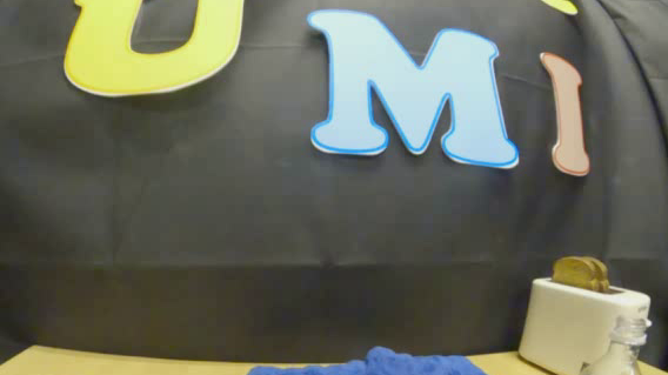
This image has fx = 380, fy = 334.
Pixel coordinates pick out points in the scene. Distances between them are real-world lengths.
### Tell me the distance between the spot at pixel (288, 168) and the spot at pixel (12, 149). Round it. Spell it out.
forty-eight centimetres

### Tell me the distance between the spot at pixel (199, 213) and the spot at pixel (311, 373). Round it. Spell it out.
thirty-two centimetres

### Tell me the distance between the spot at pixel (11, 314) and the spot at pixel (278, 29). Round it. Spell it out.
seventy-five centimetres

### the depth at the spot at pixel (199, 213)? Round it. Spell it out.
fifty-five centimetres

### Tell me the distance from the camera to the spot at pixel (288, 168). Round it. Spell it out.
fifty-nine centimetres

